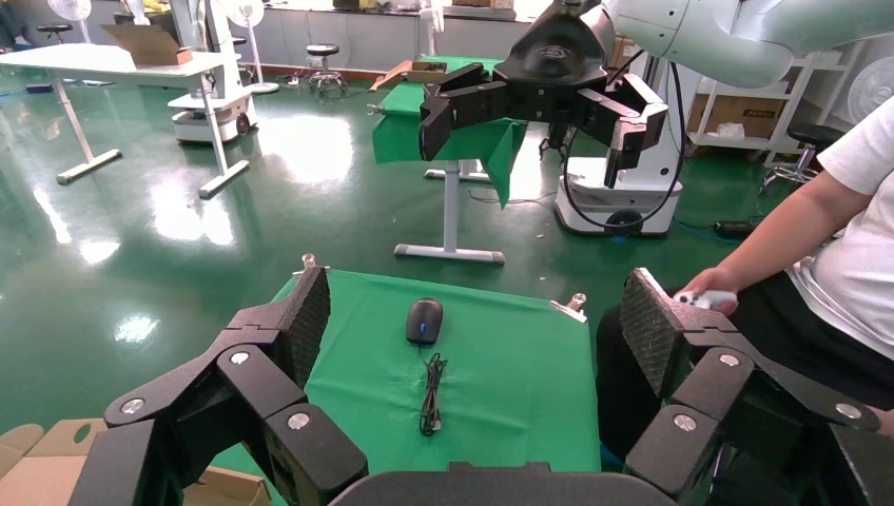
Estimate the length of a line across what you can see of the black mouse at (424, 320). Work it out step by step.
Physical span ~ 8.9 cm
Opposite edges: (419, 345), (429, 298)
Span in pixels = sqrt((429 - 419)**2 + (345 - 298)**2) = 48 px
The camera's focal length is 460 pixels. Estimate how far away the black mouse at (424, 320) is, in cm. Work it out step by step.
Distance = focal length * physical span / span in pixels = 460 * 8.9 / 48 = 85.3 cm
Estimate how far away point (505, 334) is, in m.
0.831
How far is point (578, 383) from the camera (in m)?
0.741
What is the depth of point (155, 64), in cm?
277.2
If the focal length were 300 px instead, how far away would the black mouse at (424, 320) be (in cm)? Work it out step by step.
Distance = focal length * physical span / span in pixels = 300 * 8.9 / 48 = 55.6 cm
